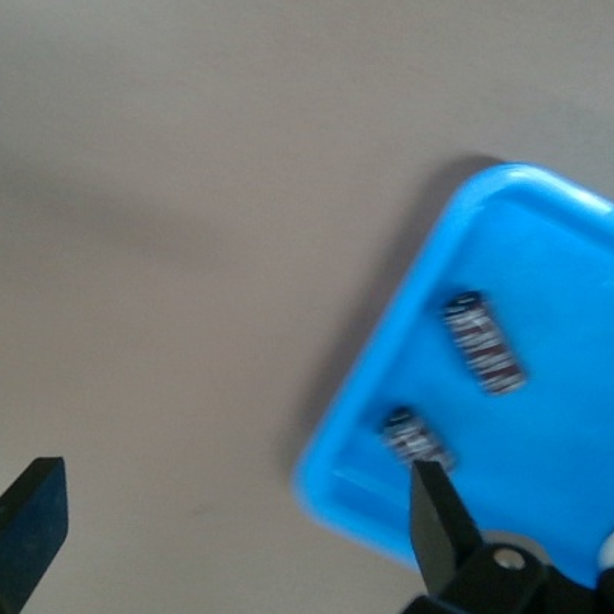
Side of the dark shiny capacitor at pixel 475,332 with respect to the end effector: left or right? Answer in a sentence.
Relative to the end effector, the dark shiny capacitor at pixel 475,332 falls on the right.
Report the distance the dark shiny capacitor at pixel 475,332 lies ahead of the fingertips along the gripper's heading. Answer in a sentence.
Looking down the gripper's axis, the fingertips are behind the dark shiny capacitor at pixel 475,332 by 18.8 cm.
